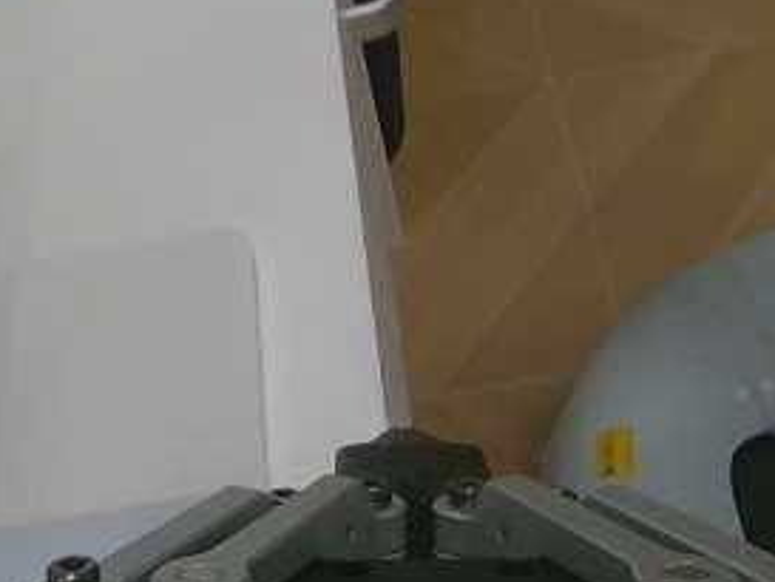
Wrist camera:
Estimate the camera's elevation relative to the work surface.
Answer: The camera is at 27.6cm.
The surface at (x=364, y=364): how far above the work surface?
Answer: It's 0.0cm up.
